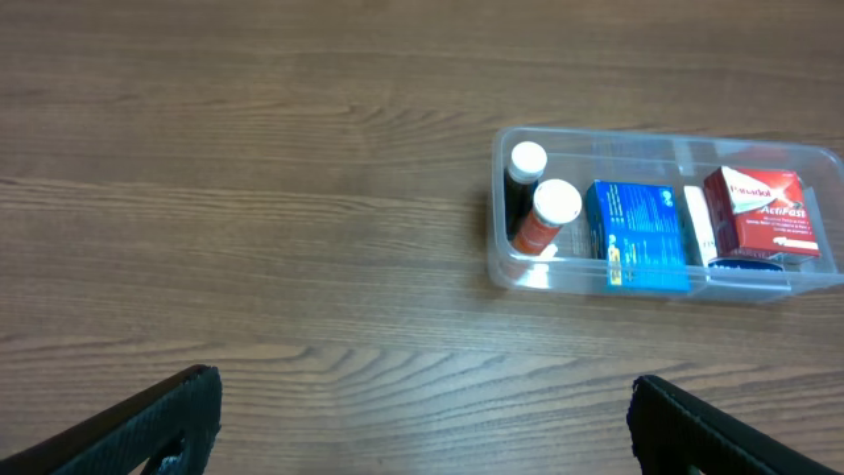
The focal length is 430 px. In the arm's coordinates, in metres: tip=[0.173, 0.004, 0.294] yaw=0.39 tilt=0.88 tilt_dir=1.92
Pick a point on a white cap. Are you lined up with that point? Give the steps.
White cap: pixel (529, 157)
Going straight down, the gripper lands at: (402, 422)
Offset right in the image ≈ 0.096 m
Offset up in the image ≈ 0.197 m
Image right, in the arm's axes = (cos(yaw), sin(yaw)) = (cos(0.39), sin(0.39)) = (0.925, 0.380)
Image up, in the arm's axes = (-sin(yaw), cos(yaw)) = (-0.380, 0.925)
Move = offset right · image right + offset up · image up = 0.096 · (0.925, 0.380) + 0.197 · (-0.380, 0.925) = (0.014, 0.219) m
New position = tip + move = (0.173, 0.004) + (0.014, 0.219) = (0.187, 0.223) m
Distance to move = √(0.014² + 0.219²) = 0.219 m
Lined up (within 0.02 m)? 0.219 ≥ 0.02, so no
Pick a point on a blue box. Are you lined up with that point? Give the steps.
Blue box: pixel (634, 223)
Going straight down, the gripper lands at: (402, 422)
Offset right in the image ≈ 0.222 m
Offset up in the image ≈ 0.180 m
Image right, in the arm's axes = (cos(yaw), sin(yaw)) = (cos(0.39), sin(0.39)) = (0.925, 0.380)
Image up, in the arm's axes = (-sin(yaw), cos(yaw)) = (-0.380, 0.925)
Move = offset right · image right + offset up · image up = 0.222 · (0.925, 0.380) + 0.180 · (-0.380, 0.925) = (0.137, 0.251) m
New position = tip + move = (0.173, 0.004) + (0.137, 0.251) = (0.310, 0.255) m
Distance to move = √(0.137² + 0.251²) = 0.286 m
Lined up (within 0.02 m)? 0.286 ≥ 0.02, so no
